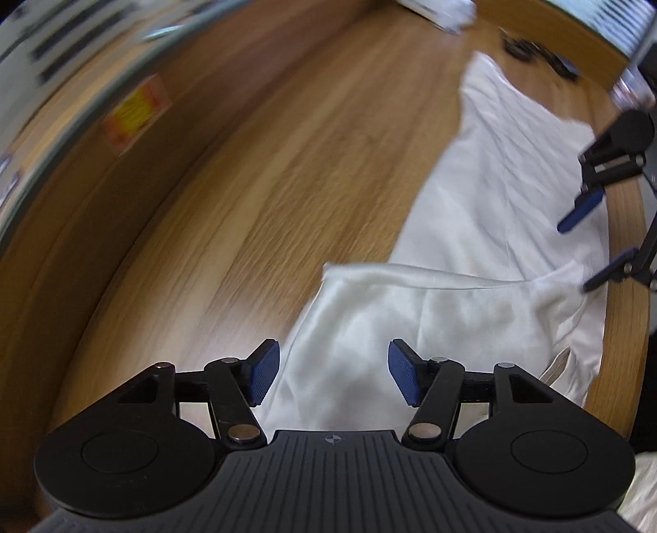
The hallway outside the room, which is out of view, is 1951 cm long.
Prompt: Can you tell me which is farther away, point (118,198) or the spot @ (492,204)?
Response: The spot @ (492,204).

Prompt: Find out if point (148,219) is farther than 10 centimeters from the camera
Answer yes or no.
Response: Yes.

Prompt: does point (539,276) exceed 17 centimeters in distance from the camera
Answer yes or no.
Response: Yes.

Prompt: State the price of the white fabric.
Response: Can't tell from the photo

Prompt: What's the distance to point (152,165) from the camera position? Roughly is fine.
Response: Approximately 23 centimeters.

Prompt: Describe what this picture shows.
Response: A black gripper with blue-padded fingertips hovers over a wooden surface where a piece of white fabric is spread out, with another gripper partly visible at the right.

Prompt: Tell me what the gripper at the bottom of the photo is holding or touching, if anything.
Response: Nothing clearly held; white fabric lies beneath it

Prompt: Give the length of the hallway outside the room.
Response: The hallway outside the room is 1951 cm long.

